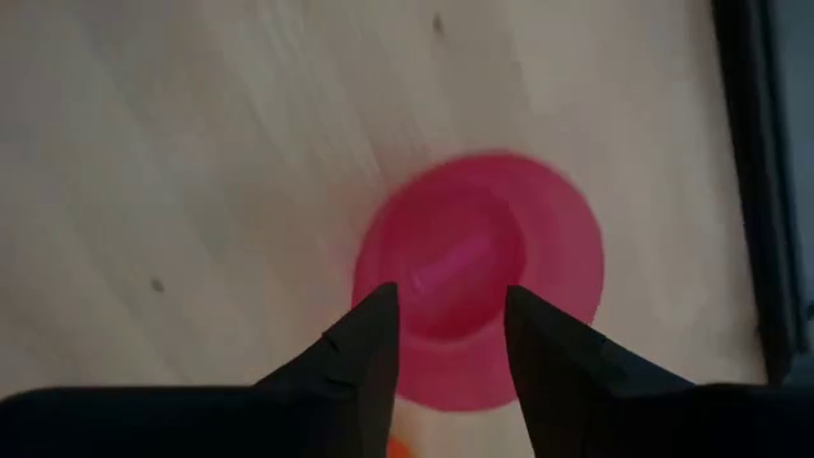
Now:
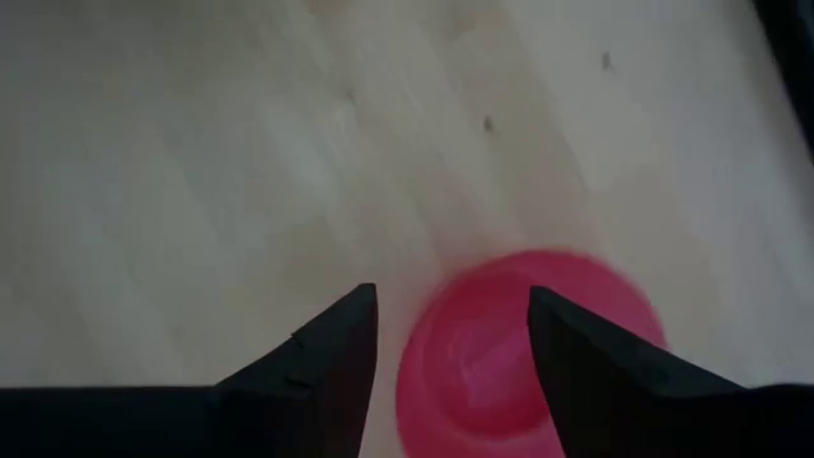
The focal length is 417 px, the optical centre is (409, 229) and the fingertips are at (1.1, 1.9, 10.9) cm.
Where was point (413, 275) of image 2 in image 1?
[356, 182]
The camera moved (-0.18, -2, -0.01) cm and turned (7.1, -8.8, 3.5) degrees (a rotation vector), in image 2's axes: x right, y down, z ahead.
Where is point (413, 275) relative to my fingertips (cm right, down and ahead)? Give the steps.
In image 1: (356, 182)
Lens distortion: small
Corrected for the turn = (356, 182) rotated by (-7.1, 8.8, -3.5) degrees = (419, 235)
Disparity in y = 235 - 275 = -40 px
Pixels from centre = 235 - 229 = 6 px
Depth = (focal length * move down - pixels from centre * move ahead) / disparity = (417 * (-2) - 6 * (-0.01)) / (-40) = (-834 - (-0.06)) / (-40) = -833.94 / (-40) = 20.8 cm
Right of the camera = (x - centre x) * depth / focal length = (413 - 409) * 20.8 / 417 = 0.2 cm
Down from the camera = (y - centre y) * depth / focal length = (275 - 229) * 20.8 / 417 = 2.3 cm
Offset = (right, down, depth) - fingertips = (0.2, 2.3, 20.8) - (1.1, 1.9, 10.9) = (-0.9, 0.4, 9.9) cm
Between the fingers? no
